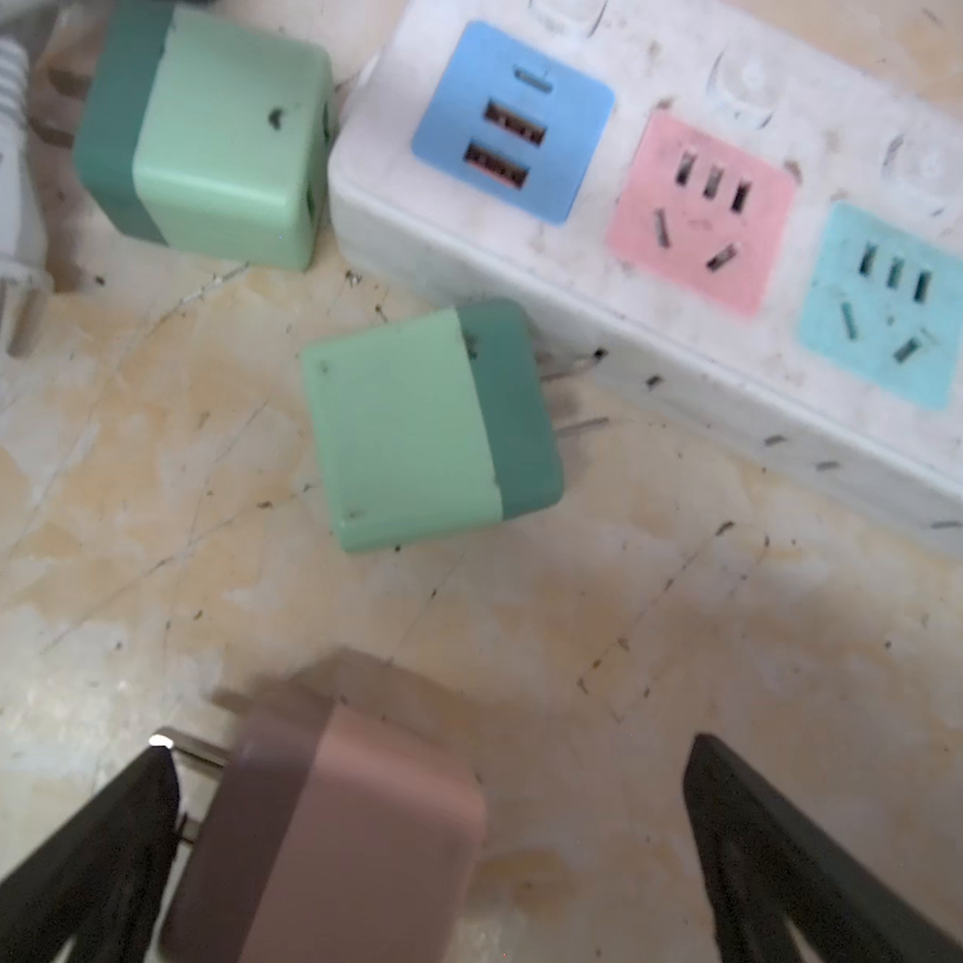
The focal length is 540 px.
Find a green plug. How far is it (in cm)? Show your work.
Location: (435, 436)
Endpoints: (317, 452), (543, 400)
Span in the image = sqrt((543 - 317)^2 + (452 - 400)^2) = 232 px
Real span ≈ 4.4 cm
Distance from the camera = focal length * real span / span in the image = 540 * 4.4 / 232 = 10.2 cm
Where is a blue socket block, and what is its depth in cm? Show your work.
Location: (515, 118)
Endpoints: (438, 84), (590, 158)
Span in the image = sqrt((590 - 438)^2 + (158 - 84)^2) = 169 px
Real span ≈ 3.4 cm
Distance from the camera = focal length * real span / span in the image = 540 * 3.4 / 169 = 10.9 cm
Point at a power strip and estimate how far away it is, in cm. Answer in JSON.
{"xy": [948, 369], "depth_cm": 10.9}
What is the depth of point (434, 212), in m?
0.105
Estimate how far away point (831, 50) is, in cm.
15.7
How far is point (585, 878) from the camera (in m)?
0.116
